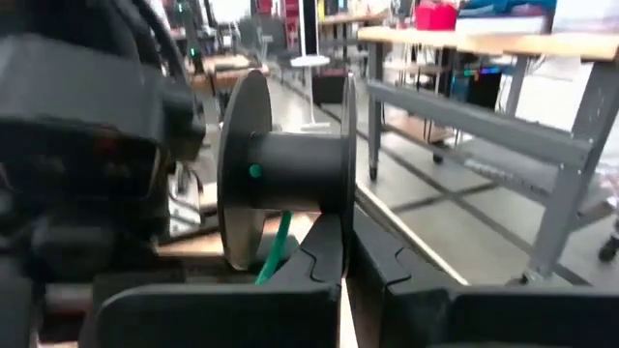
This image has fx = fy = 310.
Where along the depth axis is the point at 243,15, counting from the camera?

Somewhere near 5.106 metres.

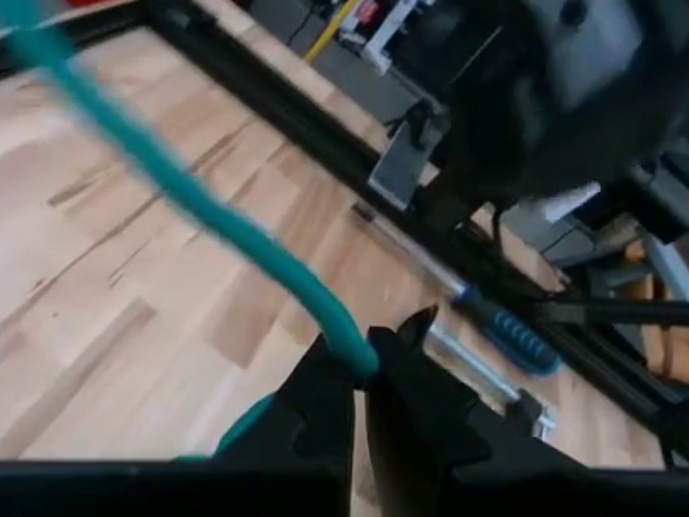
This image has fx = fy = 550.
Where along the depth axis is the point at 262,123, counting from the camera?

Somewhere near 0.565 metres.

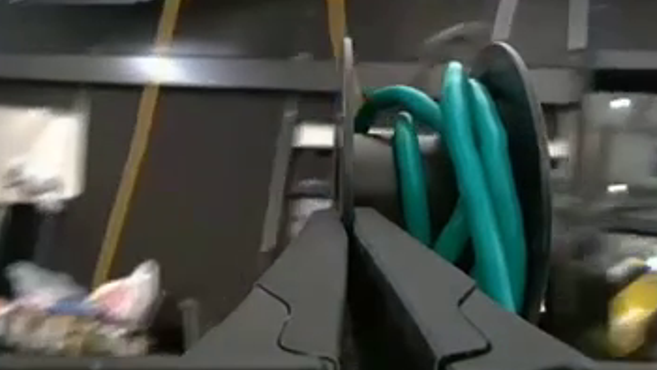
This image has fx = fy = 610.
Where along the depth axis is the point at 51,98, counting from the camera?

Somewhere near 3.946 metres.

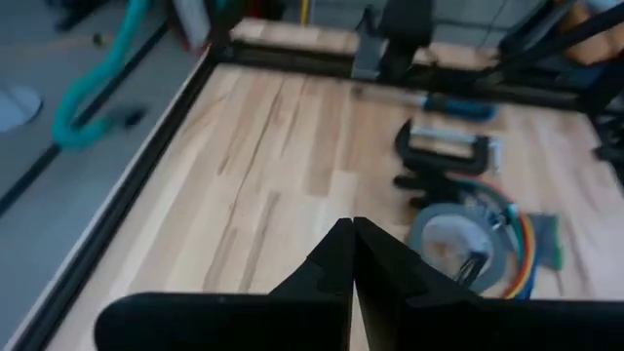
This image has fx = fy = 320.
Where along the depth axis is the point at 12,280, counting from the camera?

Somewhere near 1.159 metres.

